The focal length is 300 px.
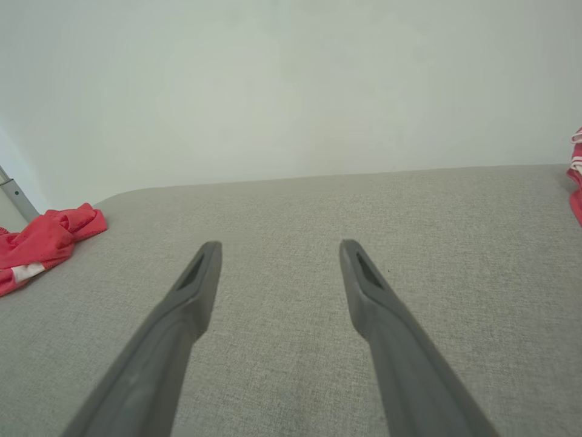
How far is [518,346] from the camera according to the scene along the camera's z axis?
0.523 ft

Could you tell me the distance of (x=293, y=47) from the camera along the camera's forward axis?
0.49m

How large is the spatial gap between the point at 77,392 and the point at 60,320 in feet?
0.31

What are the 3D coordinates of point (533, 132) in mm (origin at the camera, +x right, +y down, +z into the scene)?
(363, -128, 433)

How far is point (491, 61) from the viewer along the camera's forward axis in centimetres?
40.7

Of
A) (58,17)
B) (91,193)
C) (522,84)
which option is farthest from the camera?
(91,193)

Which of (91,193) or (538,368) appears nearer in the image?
(538,368)

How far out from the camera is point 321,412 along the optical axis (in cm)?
15.8

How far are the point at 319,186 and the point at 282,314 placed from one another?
0.21m

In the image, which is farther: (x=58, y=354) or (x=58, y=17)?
(x=58, y=17)

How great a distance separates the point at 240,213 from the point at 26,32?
0.75 meters

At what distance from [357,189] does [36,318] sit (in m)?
0.36

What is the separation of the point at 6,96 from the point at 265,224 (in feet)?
3.13

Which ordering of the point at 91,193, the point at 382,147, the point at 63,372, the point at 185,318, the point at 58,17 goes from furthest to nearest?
1. the point at 91,193
2. the point at 58,17
3. the point at 382,147
4. the point at 63,372
5. the point at 185,318

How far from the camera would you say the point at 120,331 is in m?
0.24

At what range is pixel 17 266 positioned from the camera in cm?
33.9

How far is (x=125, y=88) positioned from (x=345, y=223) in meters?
0.62

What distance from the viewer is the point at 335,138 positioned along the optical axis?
54.3cm

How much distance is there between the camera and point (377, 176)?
38.9cm

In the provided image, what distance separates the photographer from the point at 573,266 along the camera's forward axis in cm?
19.2

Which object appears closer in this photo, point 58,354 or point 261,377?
point 261,377

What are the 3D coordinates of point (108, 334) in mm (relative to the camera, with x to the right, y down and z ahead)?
(-148, 94, 240)

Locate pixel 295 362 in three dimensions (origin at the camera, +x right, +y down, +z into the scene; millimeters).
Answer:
(3, 88, 183)
